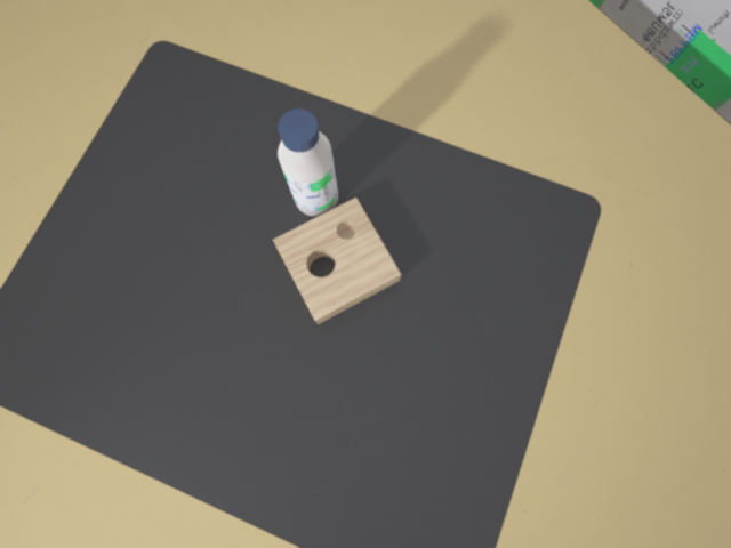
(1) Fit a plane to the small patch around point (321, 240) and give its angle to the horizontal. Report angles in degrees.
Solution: 0
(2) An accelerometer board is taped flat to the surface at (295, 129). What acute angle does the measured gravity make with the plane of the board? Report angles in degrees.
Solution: 90
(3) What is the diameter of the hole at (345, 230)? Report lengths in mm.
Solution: 18
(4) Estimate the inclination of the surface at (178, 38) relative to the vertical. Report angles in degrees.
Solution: 90
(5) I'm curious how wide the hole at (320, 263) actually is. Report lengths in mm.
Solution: 27
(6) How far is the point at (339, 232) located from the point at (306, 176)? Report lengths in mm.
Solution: 81
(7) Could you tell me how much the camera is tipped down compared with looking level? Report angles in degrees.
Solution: 76
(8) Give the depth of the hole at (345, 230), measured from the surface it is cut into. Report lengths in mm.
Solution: 8
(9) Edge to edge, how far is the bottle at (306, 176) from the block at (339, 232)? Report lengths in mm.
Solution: 8
